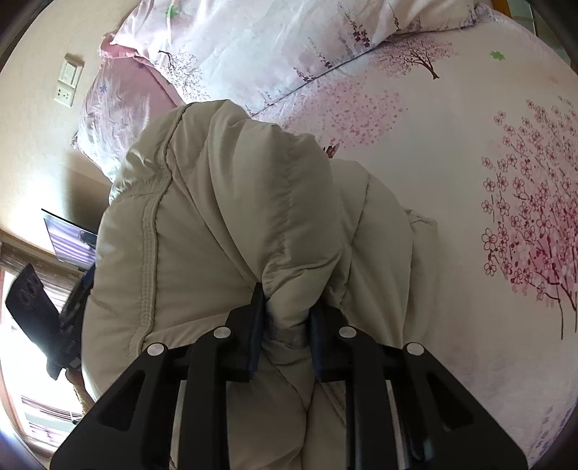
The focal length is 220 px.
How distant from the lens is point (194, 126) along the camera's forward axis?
131 mm

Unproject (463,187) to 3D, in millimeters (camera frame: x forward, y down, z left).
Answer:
(113, -32, -117)

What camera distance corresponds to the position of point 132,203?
13.2 centimetres

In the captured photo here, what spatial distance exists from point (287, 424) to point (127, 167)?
0.690 ft

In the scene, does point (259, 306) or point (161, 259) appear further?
point (161, 259)

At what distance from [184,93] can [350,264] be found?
0.39 metres

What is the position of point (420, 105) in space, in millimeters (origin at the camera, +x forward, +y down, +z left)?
(148, -117, -118)

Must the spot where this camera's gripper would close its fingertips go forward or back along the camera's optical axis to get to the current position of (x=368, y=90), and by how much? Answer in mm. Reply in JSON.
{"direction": "forward", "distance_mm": 62}

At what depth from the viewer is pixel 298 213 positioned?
3.73 inches

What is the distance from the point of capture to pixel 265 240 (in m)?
0.10

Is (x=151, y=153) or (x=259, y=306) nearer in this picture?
(x=259, y=306)

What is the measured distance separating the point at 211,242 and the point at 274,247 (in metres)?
0.05

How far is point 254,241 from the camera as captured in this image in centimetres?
10.1

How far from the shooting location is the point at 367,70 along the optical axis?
0.20 m

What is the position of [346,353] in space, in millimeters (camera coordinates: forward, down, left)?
(68, 41, -20)

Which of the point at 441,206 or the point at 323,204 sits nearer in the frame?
the point at 323,204

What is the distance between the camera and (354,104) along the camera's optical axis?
198 mm

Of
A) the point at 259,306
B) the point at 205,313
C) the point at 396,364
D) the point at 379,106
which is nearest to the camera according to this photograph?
the point at 396,364

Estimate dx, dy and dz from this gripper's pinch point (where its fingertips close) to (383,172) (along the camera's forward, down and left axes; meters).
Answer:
(0.027, -0.085, -0.072)

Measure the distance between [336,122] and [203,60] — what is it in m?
0.22

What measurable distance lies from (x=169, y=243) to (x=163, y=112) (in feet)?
1.24

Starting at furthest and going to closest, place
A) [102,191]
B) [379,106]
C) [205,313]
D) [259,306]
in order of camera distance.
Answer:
[102,191] → [379,106] → [205,313] → [259,306]

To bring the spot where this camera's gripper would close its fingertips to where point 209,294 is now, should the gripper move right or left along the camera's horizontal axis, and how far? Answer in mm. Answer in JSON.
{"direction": "left", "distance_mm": 48}

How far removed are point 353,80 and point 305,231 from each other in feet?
0.75

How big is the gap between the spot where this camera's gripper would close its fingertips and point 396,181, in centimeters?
11.1

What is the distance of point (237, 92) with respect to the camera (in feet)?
0.89

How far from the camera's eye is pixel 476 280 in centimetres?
9.4
